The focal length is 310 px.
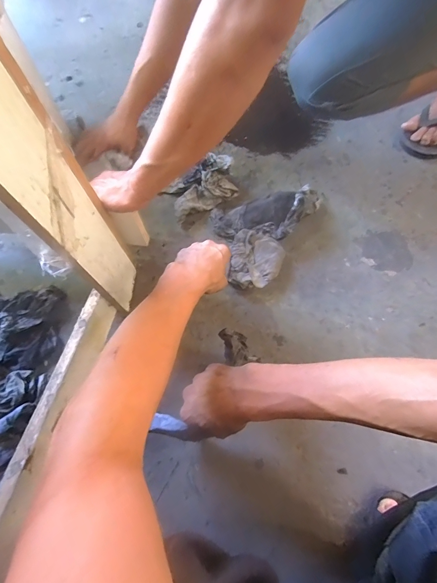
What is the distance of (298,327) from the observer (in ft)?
2.02

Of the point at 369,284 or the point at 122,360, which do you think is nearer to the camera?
the point at 122,360

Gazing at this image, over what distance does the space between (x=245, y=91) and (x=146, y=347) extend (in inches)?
11.78

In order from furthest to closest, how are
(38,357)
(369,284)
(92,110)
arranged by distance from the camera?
1. (92,110)
2. (369,284)
3. (38,357)

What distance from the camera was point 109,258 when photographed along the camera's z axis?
0.53 meters

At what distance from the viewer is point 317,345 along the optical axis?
1.980ft

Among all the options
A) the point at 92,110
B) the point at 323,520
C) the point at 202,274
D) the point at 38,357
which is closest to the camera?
the point at 202,274

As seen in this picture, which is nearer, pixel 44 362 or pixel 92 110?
pixel 44 362

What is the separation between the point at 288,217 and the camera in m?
0.63

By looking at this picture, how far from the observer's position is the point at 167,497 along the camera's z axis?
51.8 centimetres

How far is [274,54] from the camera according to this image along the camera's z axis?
12.60 inches

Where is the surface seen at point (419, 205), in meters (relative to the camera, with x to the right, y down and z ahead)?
(0.446, -0.190, 0.689)

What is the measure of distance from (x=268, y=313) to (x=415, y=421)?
39.5cm

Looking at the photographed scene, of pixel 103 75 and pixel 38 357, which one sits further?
pixel 103 75

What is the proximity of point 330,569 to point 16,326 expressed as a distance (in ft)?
2.19

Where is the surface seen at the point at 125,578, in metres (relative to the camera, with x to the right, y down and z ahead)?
(-0.042, 0.130, 0.140)

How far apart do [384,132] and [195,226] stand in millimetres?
518

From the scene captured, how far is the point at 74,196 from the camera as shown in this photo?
40.6cm

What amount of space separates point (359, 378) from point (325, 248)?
44.8 cm

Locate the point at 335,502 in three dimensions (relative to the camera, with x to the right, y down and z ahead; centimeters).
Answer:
(19.8, 35.7, 52.5)

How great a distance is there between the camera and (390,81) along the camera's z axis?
0.54 m

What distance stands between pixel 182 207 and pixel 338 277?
1.176ft

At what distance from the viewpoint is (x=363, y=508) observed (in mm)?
503
